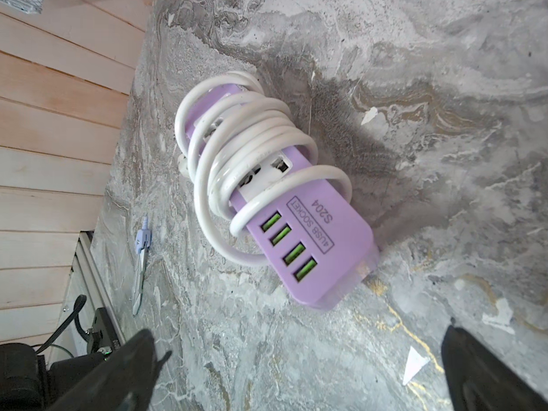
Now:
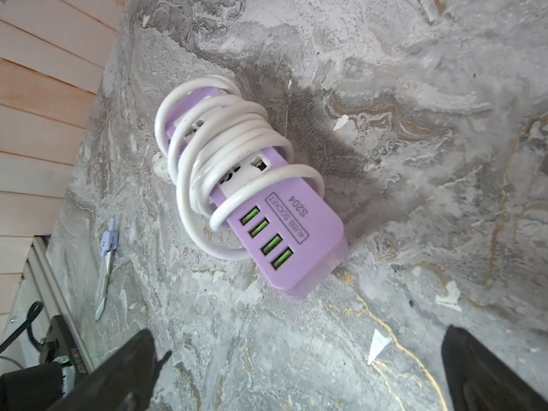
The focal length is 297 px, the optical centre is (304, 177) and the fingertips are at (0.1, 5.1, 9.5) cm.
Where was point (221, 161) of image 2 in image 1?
[240, 163]
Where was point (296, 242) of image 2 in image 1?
[320, 251]
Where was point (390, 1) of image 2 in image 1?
out of view
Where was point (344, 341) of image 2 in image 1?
[375, 357]
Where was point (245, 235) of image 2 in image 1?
[266, 242]
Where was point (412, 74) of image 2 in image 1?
[451, 57]
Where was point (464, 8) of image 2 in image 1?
out of view
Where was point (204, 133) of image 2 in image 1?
[222, 133]
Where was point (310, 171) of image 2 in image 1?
[335, 172]
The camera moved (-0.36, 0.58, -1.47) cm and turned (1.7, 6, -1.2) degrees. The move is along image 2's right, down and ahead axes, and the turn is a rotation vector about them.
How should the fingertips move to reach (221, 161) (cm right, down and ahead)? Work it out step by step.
In image 1: (240, 163)
Lens distortion: small
With the camera's turn undone = (240, 163) rotated by (-1.7, -6, 1.2) degrees = (207, 170)
Shift in x = 207 - 221 = -14 px
Pixels from centre = 207 - 304 = -97 px
Depth = (focal length * move right - pixels from centre * move ahead) / shift = (297 * (-0.36) - (-97) * (-1.47)) / (-14) = (-106.92 - 142.59) / (-14) = -249.51 / (-14) = 17.8 cm
Right of the camera = (x - centre x) * depth / focal length = (221 - 304) * 17.8 / 297 = -5.0 cm
Down from the camera = (y - centre y) * depth / focal length = (161 - 177) * 17.8 / 297 = -1.0 cm
From the fingertips = (right, down, depth) - fingertips = (-5.0, -1.0, 17.8) - (0.1, 5.1, 9.5) = (-5.1, -6.1, 8.3) cm
Between the fingers? no
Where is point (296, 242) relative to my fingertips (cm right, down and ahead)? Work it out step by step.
In image 1: (320, 251)
Lens distortion: small
With the camera's turn undone = (320, 251) rotated by (-1.7, -6, 1.2) degrees = (287, 260)
Shift in y = 260 - 242 = 18 px
Pixels from centre = 260 - 177 = 83 px
Depth = (focal length * move down - pixels from centre * move ahead) / shift = (297 * 0.58 - 83 * (-1.47)) / 18 = (172.26 - (-122.01)) / 18 = 294.27 / 18 = 16.3 cm
Right of the camera: about -0.4 cm
Down from the camera: about 3.3 cm
From the fingertips = (right, down, depth) - fingertips = (-0.4, 3.3, 16.3) - (0.1, 5.1, 9.5) = (-0.5, -1.8, 6.8) cm
Between the fingers? no
